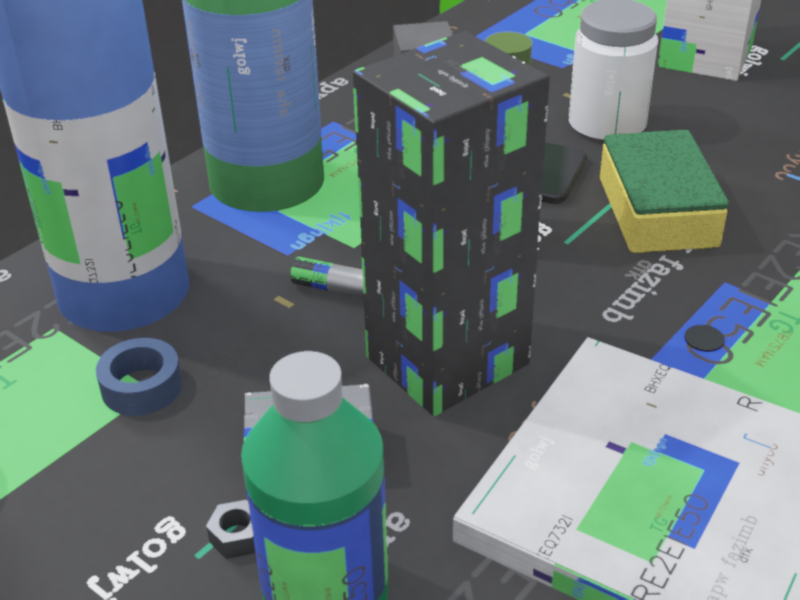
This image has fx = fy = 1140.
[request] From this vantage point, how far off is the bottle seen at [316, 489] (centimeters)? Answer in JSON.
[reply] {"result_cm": 48.6}
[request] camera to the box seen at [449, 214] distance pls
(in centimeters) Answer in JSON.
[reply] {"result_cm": 58.8}
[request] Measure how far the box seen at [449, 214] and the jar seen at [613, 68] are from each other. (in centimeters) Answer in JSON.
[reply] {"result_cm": 33.3}
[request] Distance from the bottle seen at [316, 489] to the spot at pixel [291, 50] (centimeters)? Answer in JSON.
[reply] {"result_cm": 38.2}
